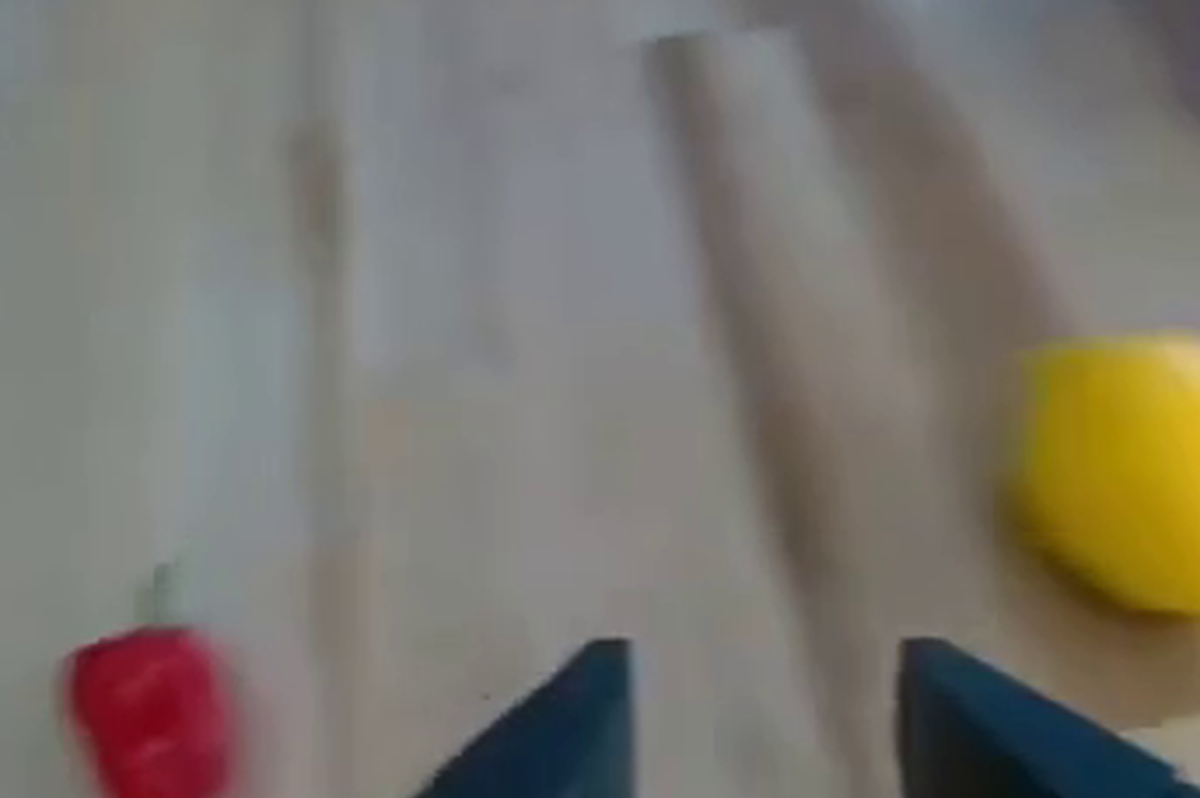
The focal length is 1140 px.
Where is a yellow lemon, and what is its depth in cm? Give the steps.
Location: (1184, 491)
Edges: (1187, 337), (1187, 614)
Apparent size = 614 - 337 = 277 px
Physical size ~ 5.5 cm
Distance from the camera = focal length * physical size / apparent size = 1140 * 5.5 / 277 = 22.6 cm
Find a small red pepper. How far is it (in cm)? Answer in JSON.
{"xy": [148, 677], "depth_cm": 20.6}
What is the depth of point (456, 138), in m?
0.314
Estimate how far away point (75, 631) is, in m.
0.232
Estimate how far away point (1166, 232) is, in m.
0.301
